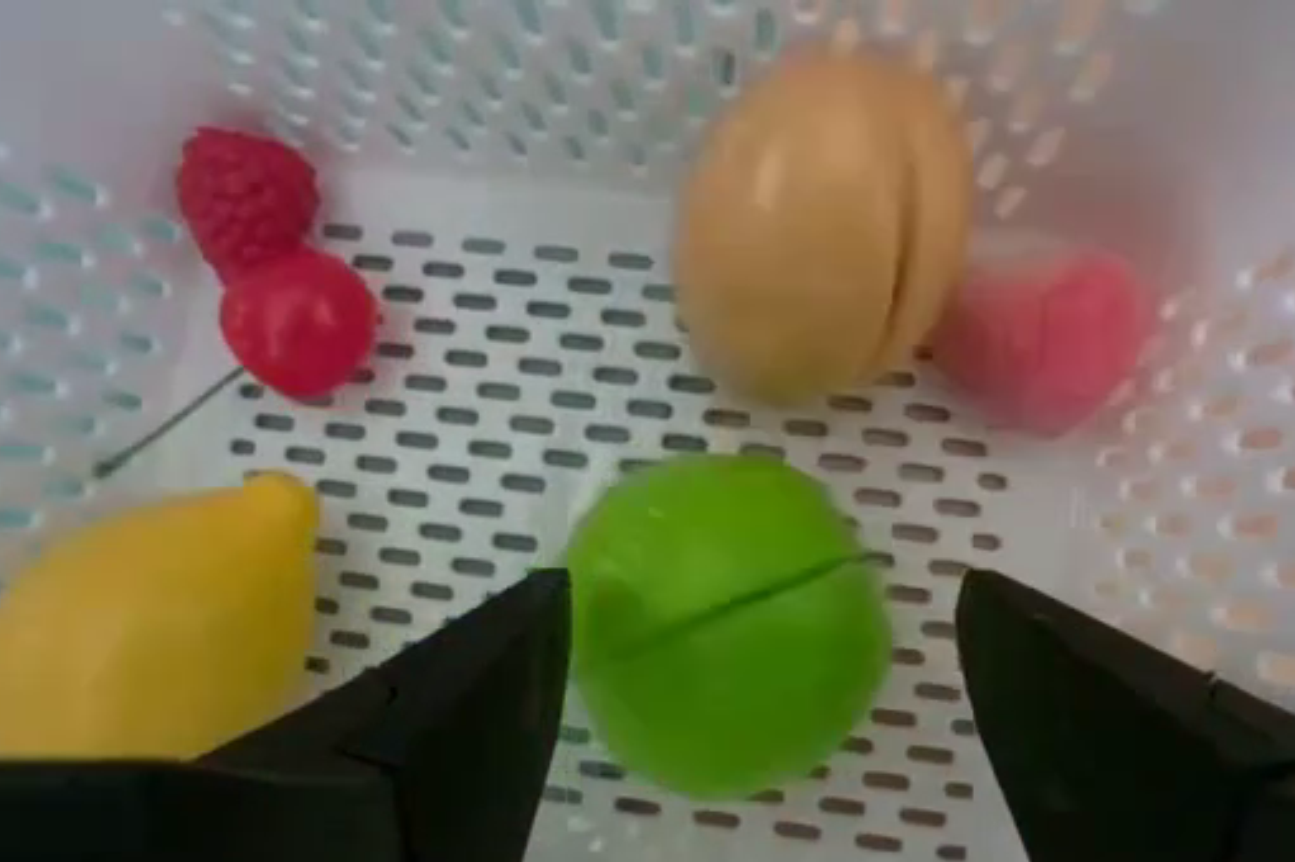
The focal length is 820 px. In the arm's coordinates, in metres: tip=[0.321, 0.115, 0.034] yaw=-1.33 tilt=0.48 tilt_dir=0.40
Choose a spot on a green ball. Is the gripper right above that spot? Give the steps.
Green ball: pixel (723, 622)
Where the gripper would land: (773, 607)
Offset right in the image: about -0.007 m
Offset up in the image: about -0.001 m
Image right, in the arm's axes = (cos(yaw), sin(yaw)) = (cos(-1.33), sin(-1.33)) = (0.238, -0.971)
Image up, in the arm's axes = (-sin(yaw), cos(yaw)) = (0.971, 0.238)
Move = offset right * image right + offset up * image up = -0.007 * (0.238, -0.971) + (-0.001) * (0.971, 0.238) = (-0.003, 0.007) m
Goal = tip + move = (0.321, 0.115) + (-0.003, 0.007) = (0.318, 0.122) m
Distance to move = sqrt((-0.003)^2 + 0.007^2) = 0.008 m
Lined up (within 0.02 m)? 0.008 < 0.02, so yes
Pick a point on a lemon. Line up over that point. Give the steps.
Lemon: pixel (145, 624)
Where the gripper would land: (773, 607)
Offset right in the image: about -0.092 m
Offset up in the image: about -0.002 m
Image right, in the arm's axes = (cos(yaw), sin(yaw)) = (cos(-1.33), sin(-1.33)) = (0.238, -0.971)
Image up, in the arm's axes = (-sin(yaw), cos(yaw)) = (0.971, 0.238)
Move = offset right * image right + offset up * image up = -0.092 * (0.238, -0.971) + (-0.002) * (0.971, 0.238) = (-0.024, 0.089) m
Goal = tip + move = (0.321, 0.115) + (-0.024, 0.089) = (0.297, 0.204) m
Distance to move = sqrt((-0.024)^2 + 0.089^2) = 0.092 m
Lined up to begin with (within 0.02 m)? 0.092 >= 0.02, so no
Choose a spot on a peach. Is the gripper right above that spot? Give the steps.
Peach: pixel (822, 221)
Where the gripper would land: (773, 607)
Offset right in the image: about 0.007 m
Offset up in the image: about 0.054 m
Image right, in the arm's axes = (cos(yaw), sin(yaw)) = (cos(-1.33), sin(-1.33)) = (0.238, -0.971)
Image up, in the arm's axes = (-sin(yaw), cos(yaw)) = (0.971, 0.238)
Move = offset right * image right + offset up * image up = 0.007 * (0.238, -0.971) + 0.054 * (0.971, 0.238) = (0.054, 0.006) m
Goal = tip + move = (0.321, 0.115) + (0.054, 0.006) = (0.375, 0.121) m
Distance to move = sqrt(0.054^2 + 0.006^2) = 0.054 m
Lined up (within 0.02 m)? 0.054 >= 0.02, so no
